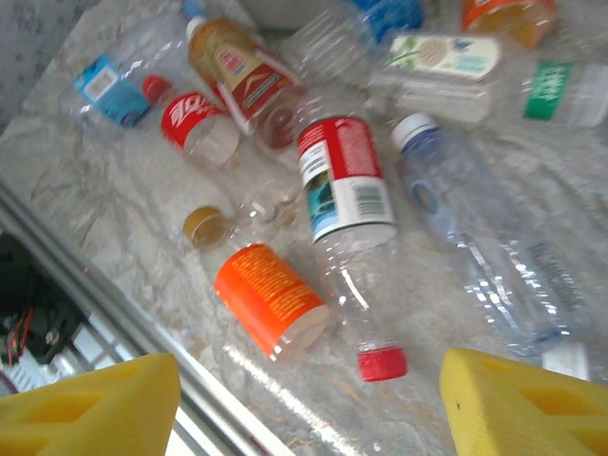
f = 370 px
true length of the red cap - 3.2 centimetres.
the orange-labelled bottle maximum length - 15.4 centimetres.
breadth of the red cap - 2.0 centimetres.
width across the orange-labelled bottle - 5.4 centimetres.
